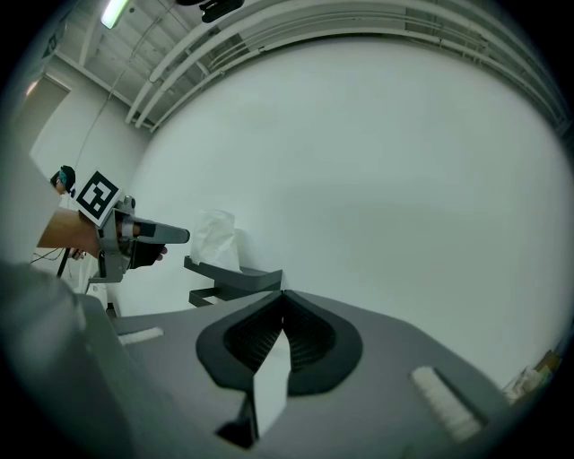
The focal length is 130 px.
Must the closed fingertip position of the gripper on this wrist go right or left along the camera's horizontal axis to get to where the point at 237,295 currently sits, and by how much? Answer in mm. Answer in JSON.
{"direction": "left", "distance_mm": 110}

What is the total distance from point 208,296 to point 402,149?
563mm

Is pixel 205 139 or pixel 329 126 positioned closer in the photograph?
pixel 329 126

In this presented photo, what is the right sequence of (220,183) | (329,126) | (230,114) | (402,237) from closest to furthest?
(402,237) < (329,126) < (220,183) < (230,114)

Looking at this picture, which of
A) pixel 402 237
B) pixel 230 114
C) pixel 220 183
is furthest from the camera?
pixel 230 114

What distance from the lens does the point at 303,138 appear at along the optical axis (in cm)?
29.8

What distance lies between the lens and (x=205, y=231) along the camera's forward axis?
23.9 cm

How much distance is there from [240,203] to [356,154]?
289 mm

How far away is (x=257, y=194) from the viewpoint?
31.3cm

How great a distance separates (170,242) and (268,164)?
0.267 metres

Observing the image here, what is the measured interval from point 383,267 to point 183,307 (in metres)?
0.575

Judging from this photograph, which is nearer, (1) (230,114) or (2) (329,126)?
(2) (329,126)

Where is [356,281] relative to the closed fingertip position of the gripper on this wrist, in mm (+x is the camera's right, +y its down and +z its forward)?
(133, 45, 111)

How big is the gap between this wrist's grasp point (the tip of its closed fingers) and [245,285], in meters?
0.099

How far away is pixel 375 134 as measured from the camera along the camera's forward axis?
0.784 ft

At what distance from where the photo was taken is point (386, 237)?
0.210 metres

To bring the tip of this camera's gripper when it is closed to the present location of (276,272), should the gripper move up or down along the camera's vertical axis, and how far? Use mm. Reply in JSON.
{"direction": "down", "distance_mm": 33}

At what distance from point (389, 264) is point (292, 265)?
18.0 centimetres

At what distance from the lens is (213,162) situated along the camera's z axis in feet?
1.310

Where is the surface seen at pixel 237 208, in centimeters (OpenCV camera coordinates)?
(-12.2, -4.6, 32.7)

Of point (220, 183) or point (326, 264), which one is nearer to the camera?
point (326, 264)

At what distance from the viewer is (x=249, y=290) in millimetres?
183

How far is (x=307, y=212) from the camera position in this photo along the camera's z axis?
26.7 cm

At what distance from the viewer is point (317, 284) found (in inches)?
9.46

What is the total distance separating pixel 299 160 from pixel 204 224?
247 millimetres

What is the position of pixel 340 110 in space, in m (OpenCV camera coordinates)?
(0.143, -0.306, 0.279)

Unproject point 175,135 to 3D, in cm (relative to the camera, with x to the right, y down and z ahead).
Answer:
(-71.4, -58.7, 62.9)
